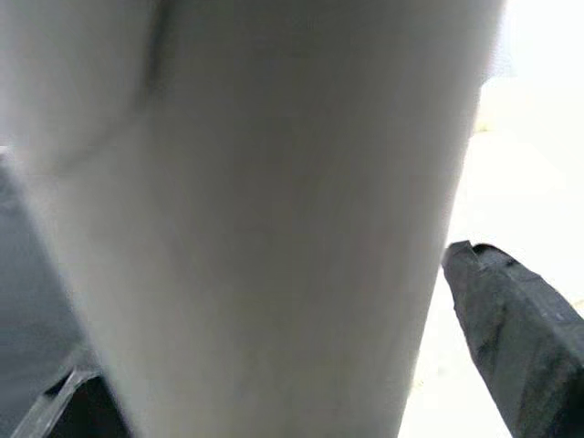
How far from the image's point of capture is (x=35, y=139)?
88mm

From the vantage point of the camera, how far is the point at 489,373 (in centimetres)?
8.2

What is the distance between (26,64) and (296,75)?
6.3 cm

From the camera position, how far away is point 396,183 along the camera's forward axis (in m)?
0.06

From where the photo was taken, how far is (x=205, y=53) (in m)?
0.05

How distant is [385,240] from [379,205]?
0.068ft

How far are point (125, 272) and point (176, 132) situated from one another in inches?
1.17

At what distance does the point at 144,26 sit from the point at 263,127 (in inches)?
0.88

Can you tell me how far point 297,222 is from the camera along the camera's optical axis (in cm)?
5.7

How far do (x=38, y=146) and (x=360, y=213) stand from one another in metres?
0.08

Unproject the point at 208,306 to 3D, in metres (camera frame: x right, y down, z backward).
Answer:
(-0.014, 0.015, -0.062)

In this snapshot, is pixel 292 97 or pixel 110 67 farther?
pixel 110 67

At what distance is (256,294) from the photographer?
70 mm

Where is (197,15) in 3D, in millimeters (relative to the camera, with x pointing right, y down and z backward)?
(-13, -28, -51)

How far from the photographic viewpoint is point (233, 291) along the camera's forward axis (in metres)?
0.06

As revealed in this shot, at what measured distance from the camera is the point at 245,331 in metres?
0.10

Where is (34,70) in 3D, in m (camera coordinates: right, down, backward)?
(-0.053, -0.030, -0.076)

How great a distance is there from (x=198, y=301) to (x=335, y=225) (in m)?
0.03

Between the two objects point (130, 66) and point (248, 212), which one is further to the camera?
point (130, 66)

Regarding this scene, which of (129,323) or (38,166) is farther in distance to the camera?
(38,166)

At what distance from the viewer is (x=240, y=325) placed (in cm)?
9.9
